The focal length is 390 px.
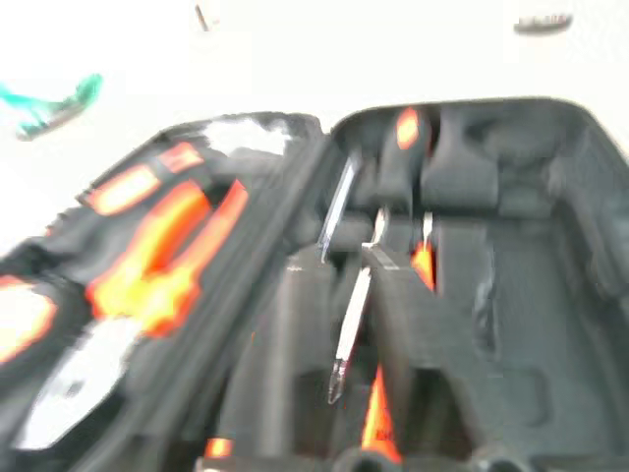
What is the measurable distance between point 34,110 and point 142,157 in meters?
0.257

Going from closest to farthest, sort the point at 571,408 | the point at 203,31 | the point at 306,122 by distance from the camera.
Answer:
the point at 571,408, the point at 306,122, the point at 203,31

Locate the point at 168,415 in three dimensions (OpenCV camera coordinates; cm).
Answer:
(-4.3, 5.3, 11.4)

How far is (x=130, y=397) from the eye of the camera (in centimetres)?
12.4

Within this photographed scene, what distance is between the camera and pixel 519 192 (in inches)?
6.82

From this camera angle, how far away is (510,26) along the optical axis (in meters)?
0.390

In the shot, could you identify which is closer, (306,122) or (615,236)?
(615,236)

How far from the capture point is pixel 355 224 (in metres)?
0.170

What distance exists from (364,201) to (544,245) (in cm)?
7.8

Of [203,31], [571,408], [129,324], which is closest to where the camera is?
[571,408]

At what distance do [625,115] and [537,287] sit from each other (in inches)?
6.44

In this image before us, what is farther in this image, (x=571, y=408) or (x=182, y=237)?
(x=182, y=237)

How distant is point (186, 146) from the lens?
0.256m

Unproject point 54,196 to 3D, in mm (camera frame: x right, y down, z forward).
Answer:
(-205, -34, 304)

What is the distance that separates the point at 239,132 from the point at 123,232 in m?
0.108

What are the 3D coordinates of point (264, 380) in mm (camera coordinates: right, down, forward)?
(-8, 24, 65)

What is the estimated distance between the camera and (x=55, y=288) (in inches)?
6.67

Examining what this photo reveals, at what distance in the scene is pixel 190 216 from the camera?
196 mm

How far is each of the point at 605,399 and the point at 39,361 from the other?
0.189m

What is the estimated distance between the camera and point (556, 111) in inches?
8.01

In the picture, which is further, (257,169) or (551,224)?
(257,169)

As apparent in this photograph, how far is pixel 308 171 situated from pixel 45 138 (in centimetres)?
37.3

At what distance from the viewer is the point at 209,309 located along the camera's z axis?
140 mm
